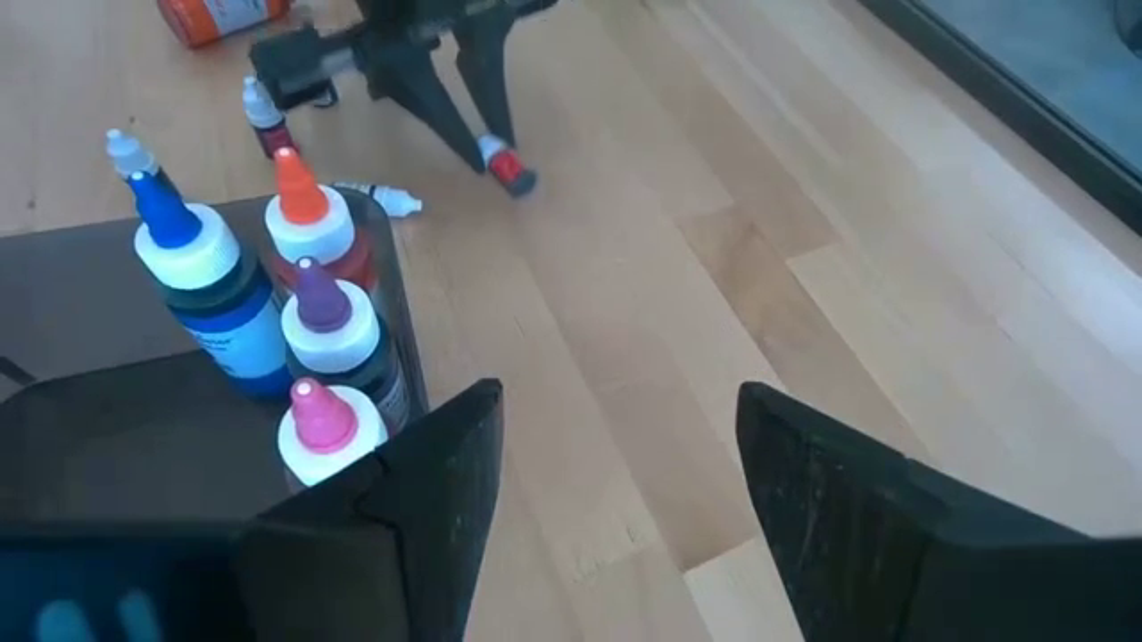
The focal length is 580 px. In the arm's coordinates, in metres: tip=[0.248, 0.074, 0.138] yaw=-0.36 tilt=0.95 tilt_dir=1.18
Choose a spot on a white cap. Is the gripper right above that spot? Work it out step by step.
White cap: pixel (191, 266)
Spot straight below the gripper: (581, 578)
Gap right in the picture ≈ -0.135 m
Gap up in the picture ≈ 0.075 m
Picture right, in the arm's axes = (cos(yaw), sin(yaw)) = (cos(-0.36), sin(-0.36)) = (0.936, -0.352)
Picture up, in the arm's axes = (-sin(yaw), cos(yaw)) = (0.352, 0.936)
Move = gap right × picture right + gap up × picture up = -0.135 × (0.936, -0.352) + 0.075 × (0.352, 0.936) = (-0.100, 0.118) m
Target = tip + move = (0.248, 0.074) + (-0.100, 0.118) = (0.148, 0.192) m
Distance to move = √((-0.100)² + 0.118²) = 0.155 m
Lined up (within 0.02 m)? 0.155 ≥ 0.02, so no
